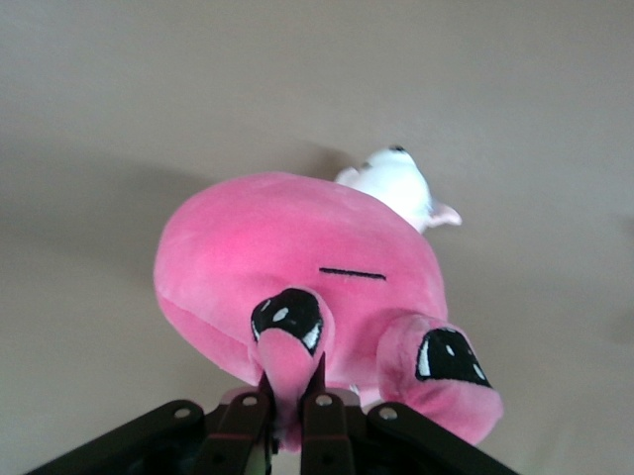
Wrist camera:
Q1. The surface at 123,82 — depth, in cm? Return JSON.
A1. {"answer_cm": 47.3}

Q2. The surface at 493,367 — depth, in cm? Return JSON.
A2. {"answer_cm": 70.2}

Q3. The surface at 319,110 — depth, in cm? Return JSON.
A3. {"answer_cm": 52.7}

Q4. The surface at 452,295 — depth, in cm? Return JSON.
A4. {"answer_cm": 64.3}

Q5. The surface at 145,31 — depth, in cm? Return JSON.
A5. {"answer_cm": 46.4}

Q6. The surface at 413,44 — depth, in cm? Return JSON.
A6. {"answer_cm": 52.9}

